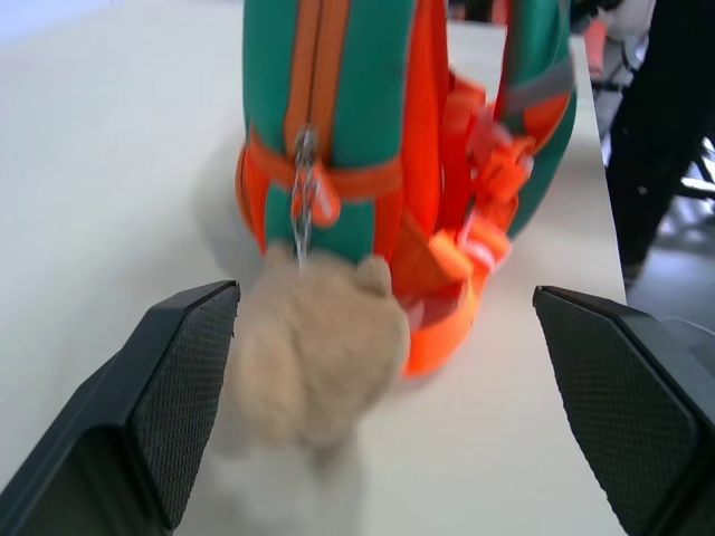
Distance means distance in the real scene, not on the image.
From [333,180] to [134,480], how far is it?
0.404 ft

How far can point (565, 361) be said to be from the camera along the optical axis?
9.1cm

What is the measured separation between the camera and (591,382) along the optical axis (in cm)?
8.0

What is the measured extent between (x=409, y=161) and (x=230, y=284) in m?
0.097

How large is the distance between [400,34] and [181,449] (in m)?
0.132

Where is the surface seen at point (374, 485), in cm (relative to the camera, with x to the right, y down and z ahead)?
(0.8, 9.2, 18.8)

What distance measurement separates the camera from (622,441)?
71 millimetres

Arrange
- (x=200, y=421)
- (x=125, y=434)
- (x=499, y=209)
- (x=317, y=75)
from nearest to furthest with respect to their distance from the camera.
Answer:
(x=125, y=434) → (x=200, y=421) → (x=317, y=75) → (x=499, y=209)

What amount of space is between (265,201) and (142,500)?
13.5cm

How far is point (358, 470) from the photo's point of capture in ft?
0.633

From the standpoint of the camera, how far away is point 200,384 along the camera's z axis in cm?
8.0

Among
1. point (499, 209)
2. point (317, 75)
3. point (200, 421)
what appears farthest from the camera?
point (499, 209)

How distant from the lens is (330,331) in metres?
0.147

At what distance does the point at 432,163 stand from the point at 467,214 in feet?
0.155

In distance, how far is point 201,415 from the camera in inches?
3.16

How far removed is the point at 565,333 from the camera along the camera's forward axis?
0.092m

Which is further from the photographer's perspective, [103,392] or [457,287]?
[457,287]

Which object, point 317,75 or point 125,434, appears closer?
point 125,434

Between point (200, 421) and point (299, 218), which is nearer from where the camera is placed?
point (200, 421)

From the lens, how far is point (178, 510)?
69mm

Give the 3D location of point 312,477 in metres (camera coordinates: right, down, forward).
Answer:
(-0.019, 0.090, 0.189)

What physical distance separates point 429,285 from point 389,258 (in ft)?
0.088

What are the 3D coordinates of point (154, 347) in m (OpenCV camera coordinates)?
(-0.032, 0.012, 0.069)
